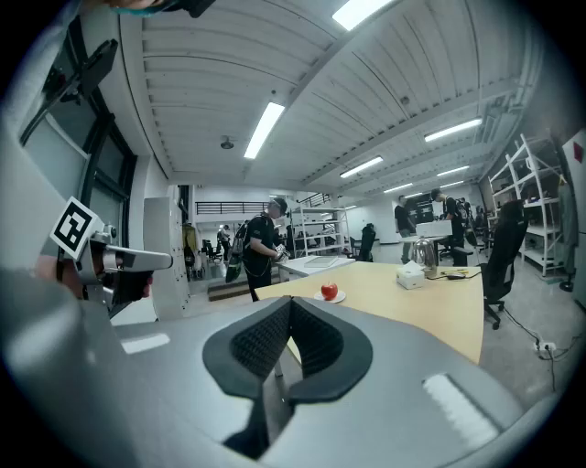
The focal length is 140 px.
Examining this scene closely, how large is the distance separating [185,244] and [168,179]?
1.653m

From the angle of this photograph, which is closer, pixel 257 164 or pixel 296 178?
pixel 257 164

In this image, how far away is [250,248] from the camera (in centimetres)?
152.0

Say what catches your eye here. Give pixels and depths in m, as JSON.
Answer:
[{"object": "distant apple", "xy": [329, 291], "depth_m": 0.577}]

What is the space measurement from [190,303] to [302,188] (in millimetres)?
4302

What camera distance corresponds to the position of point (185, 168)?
2597 mm

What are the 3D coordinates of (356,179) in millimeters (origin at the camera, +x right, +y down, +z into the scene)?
(2295, -1799, 4590)

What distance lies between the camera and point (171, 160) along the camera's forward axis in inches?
85.32

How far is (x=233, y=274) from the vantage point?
1.671 m

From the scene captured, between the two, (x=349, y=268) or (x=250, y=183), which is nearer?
(x=349, y=268)

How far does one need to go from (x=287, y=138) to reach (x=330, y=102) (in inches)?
40.24

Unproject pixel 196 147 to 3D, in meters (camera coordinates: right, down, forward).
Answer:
(-1.805, -1.529, 2.052)

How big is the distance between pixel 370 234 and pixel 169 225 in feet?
11.060

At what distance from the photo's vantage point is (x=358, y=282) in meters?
0.744

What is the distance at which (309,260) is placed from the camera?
171.7 centimetres

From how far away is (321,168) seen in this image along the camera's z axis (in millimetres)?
3660

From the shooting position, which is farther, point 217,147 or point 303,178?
point 303,178

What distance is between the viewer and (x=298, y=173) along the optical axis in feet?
12.630
